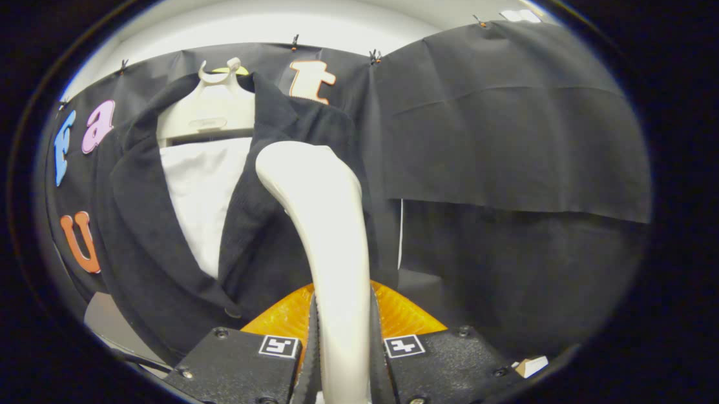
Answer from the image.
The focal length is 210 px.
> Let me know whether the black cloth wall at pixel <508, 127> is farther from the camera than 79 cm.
No
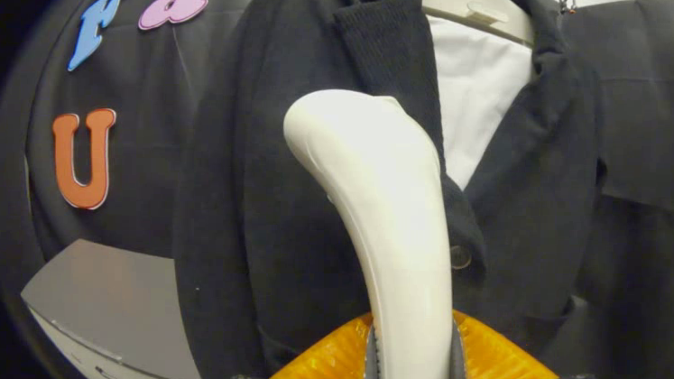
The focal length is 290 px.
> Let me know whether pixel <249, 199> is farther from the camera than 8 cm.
Yes
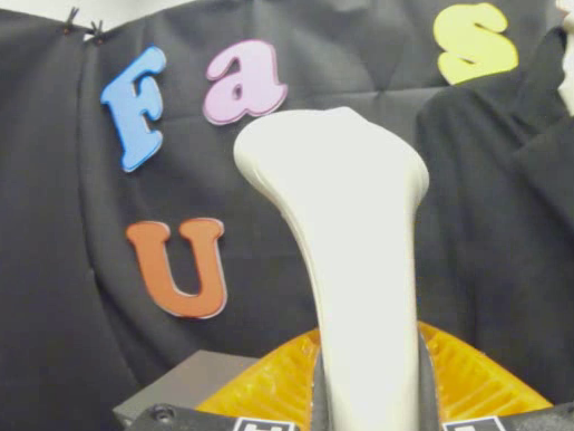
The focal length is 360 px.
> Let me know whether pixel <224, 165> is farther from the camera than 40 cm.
Yes
